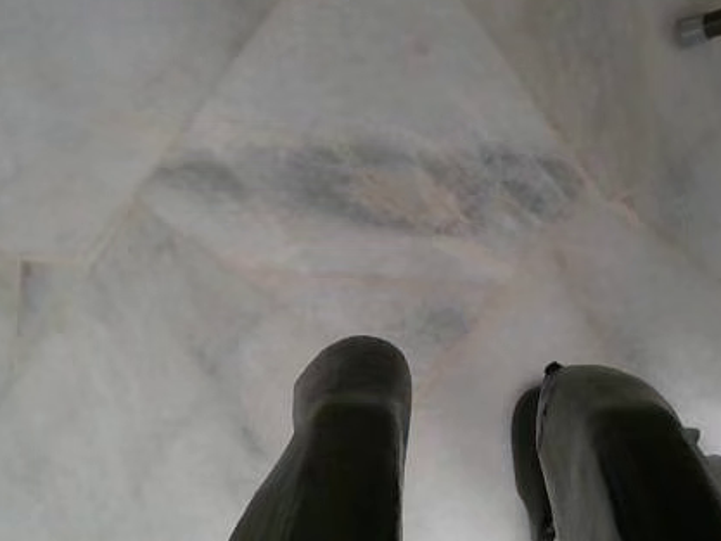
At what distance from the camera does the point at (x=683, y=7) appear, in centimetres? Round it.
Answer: 59 centimetres
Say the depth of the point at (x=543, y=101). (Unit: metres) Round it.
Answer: 0.60 metres
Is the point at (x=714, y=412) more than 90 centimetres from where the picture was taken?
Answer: no
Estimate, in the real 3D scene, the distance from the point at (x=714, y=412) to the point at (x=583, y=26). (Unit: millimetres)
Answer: 351 millimetres
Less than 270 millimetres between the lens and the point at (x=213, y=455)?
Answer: no
